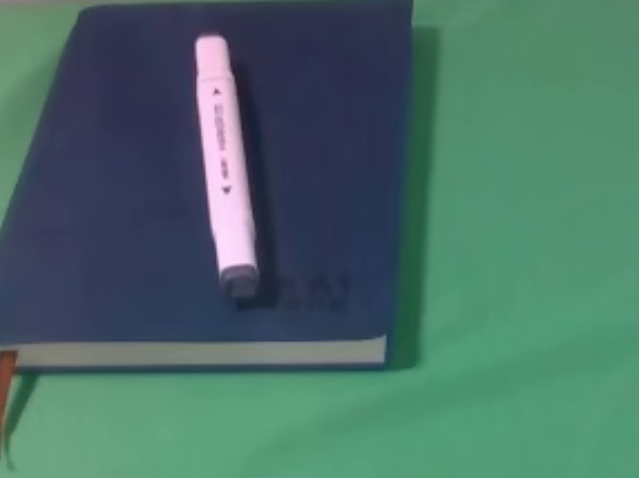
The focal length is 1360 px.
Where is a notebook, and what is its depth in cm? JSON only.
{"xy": [99, 278], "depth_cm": 51.2}
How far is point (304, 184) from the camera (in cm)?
53.8
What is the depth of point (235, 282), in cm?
49.5
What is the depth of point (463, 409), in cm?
48.0
